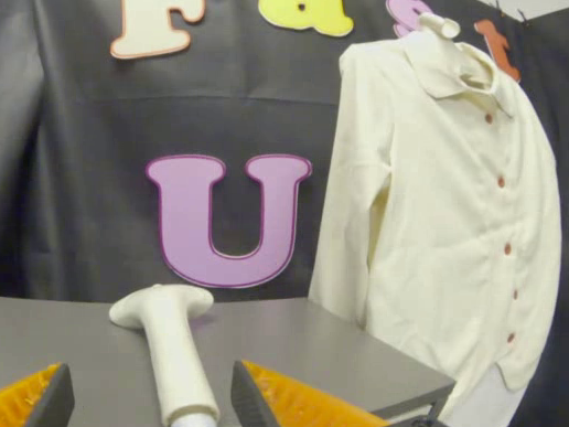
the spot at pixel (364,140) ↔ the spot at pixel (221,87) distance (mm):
415
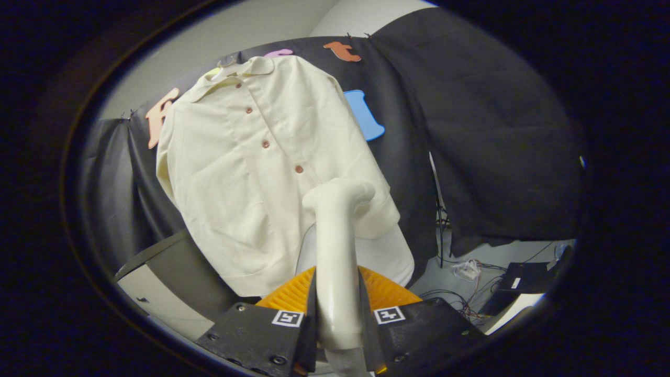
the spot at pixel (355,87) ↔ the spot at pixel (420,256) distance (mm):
1225
